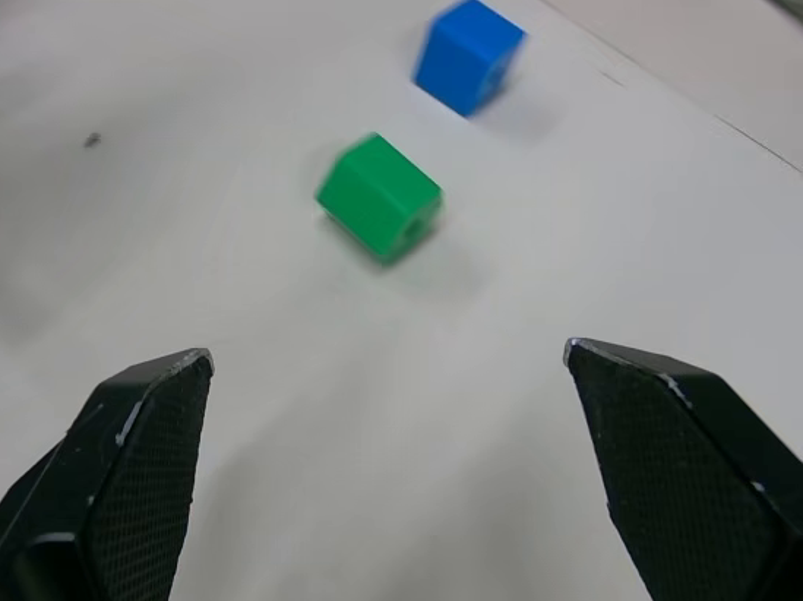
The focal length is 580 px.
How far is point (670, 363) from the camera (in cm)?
7.9
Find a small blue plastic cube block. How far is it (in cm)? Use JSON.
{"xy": [473, 46], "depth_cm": 20.8}
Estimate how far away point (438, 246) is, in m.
0.195
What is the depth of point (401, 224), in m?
0.169
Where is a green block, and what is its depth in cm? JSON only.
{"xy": [375, 192], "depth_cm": 16.9}
